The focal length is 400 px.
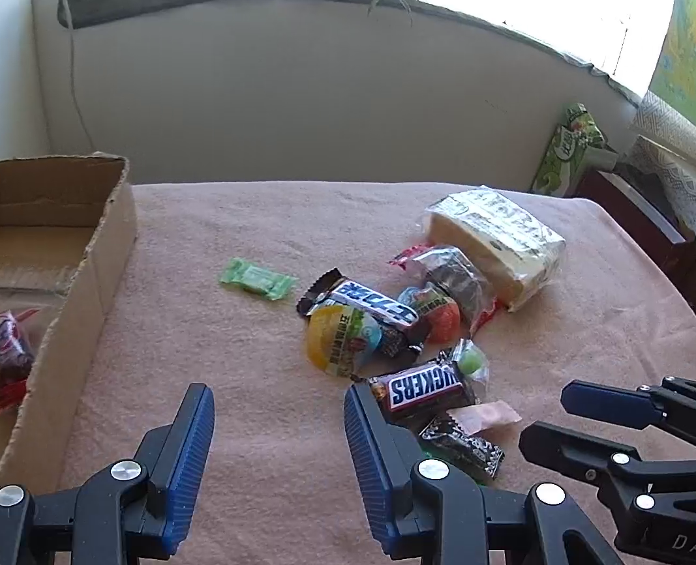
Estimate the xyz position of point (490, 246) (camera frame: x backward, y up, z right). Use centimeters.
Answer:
(-30.1, 2.8, 11.3)

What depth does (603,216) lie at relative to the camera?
0.49 metres

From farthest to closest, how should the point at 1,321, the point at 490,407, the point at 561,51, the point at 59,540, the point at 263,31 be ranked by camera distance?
the point at 561,51
the point at 263,31
the point at 490,407
the point at 1,321
the point at 59,540

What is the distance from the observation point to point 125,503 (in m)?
0.06

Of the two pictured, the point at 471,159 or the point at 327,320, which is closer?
the point at 327,320

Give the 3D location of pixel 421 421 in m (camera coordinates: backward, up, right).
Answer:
(-0.210, -0.076, 0.043)

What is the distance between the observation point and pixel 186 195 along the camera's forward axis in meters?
0.32

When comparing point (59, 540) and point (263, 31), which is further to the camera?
point (263, 31)

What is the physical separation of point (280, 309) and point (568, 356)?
0.731ft

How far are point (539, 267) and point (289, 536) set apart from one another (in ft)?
0.83

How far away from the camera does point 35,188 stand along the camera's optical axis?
0.24m

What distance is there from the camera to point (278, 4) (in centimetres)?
55.9

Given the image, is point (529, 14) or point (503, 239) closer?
point (503, 239)

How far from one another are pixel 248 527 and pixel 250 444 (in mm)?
43

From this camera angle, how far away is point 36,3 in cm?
38.9

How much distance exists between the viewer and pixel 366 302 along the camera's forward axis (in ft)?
0.81

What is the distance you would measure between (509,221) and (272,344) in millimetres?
220

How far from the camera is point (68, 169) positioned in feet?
0.77

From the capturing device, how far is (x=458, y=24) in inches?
26.60

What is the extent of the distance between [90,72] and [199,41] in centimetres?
19.8

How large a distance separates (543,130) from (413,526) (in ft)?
3.59

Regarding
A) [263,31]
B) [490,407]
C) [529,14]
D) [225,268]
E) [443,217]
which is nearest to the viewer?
[490,407]

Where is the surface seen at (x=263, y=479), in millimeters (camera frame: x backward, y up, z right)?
(-169, -93, -37)
